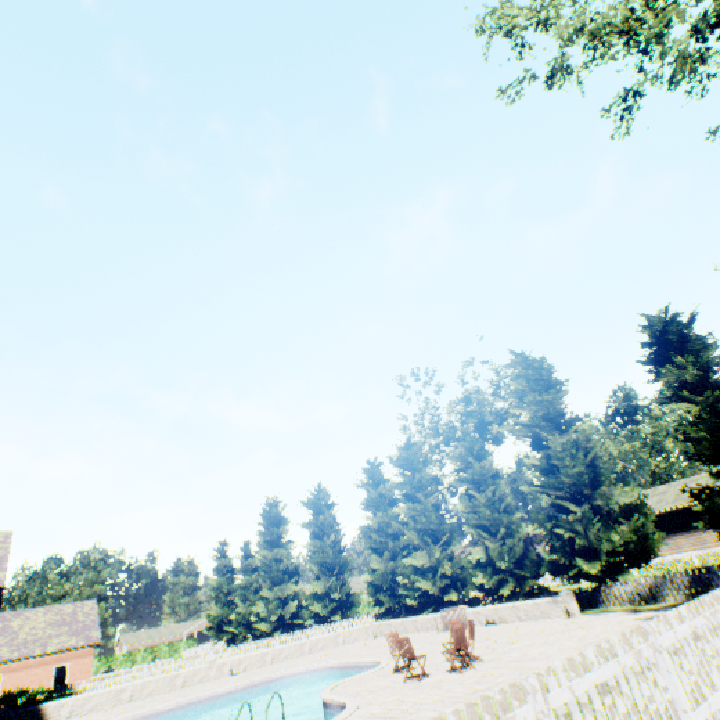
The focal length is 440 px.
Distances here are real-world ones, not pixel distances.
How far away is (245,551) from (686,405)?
45113mm

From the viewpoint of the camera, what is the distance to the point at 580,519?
22.2 meters

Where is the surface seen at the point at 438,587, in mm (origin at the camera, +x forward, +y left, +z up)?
(27640, -4829, -14253)

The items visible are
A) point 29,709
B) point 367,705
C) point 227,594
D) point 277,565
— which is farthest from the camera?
point 227,594

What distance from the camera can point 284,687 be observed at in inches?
806

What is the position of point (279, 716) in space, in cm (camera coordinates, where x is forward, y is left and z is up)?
(1983, 370, -1624)

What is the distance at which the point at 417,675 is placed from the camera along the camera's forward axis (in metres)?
13.1

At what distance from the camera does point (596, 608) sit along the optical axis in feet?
69.6

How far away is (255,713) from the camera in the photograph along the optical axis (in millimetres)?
19376

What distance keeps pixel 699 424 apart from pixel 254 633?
1810 inches

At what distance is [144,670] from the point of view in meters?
24.3

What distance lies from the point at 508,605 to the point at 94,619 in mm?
44773

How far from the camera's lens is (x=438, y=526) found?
29.3m

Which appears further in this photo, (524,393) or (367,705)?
(524,393)

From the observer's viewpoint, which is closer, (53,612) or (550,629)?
(550,629)

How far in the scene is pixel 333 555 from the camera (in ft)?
118

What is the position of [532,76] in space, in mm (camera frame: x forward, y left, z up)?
(15941, -6043, 9922)

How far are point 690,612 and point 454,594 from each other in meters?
23.2

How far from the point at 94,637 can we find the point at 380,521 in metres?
33.3

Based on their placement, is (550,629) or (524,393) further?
(524,393)

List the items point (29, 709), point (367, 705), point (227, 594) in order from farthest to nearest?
point (227, 594) > point (29, 709) > point (367, 705)

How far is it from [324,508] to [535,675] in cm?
3587

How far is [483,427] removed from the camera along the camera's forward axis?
44.0 metres
